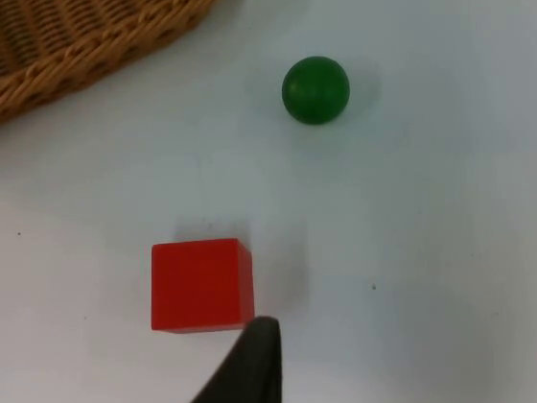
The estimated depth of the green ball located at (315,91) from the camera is 359mm.
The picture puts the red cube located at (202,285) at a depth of 317mm.
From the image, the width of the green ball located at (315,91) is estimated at 42mm.
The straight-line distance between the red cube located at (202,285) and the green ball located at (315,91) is 136mm.
